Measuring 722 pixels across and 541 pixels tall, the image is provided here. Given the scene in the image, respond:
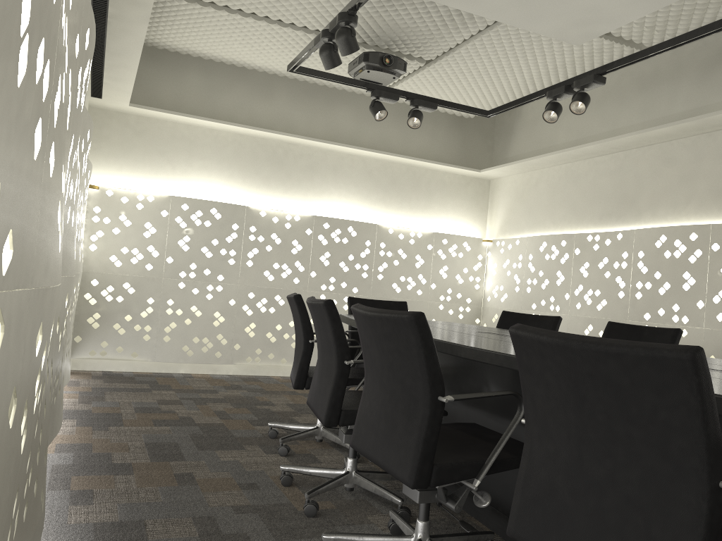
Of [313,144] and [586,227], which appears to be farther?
[313,144]

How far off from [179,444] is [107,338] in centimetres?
212

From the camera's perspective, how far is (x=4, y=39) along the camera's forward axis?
1.56ft

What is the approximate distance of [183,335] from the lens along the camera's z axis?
4.93 m

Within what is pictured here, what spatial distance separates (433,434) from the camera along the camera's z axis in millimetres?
1588

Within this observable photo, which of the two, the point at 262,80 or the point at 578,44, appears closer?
the point at 578,44

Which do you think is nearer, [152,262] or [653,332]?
[653,332]

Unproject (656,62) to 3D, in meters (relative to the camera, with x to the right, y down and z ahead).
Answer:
(2.12, -1.50, 4.49)

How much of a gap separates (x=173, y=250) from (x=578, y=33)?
10.8 feet

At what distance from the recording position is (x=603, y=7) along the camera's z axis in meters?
2.79

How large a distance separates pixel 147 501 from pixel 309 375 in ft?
3.28

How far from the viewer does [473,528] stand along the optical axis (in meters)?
1.65

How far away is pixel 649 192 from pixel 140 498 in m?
3.85

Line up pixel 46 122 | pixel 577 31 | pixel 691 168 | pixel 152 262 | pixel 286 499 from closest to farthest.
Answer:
1. pixel 46 122
2. pixel 286 499
3. pixel 577 31
4. pixel 691 168
5. pixel 152 262

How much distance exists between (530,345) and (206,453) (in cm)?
201

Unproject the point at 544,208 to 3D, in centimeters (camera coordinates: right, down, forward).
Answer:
(160, -54, 546)

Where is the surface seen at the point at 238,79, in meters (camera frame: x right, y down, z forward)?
(-1.03, -1.61, 5.25)

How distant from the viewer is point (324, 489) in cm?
225

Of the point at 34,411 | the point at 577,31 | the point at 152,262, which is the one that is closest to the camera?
the point at 34,411

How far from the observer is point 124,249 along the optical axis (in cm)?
490

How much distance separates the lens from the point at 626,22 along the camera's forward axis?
9.54 feet

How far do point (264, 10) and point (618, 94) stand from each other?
2.74m

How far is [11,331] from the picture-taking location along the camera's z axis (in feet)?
2.40
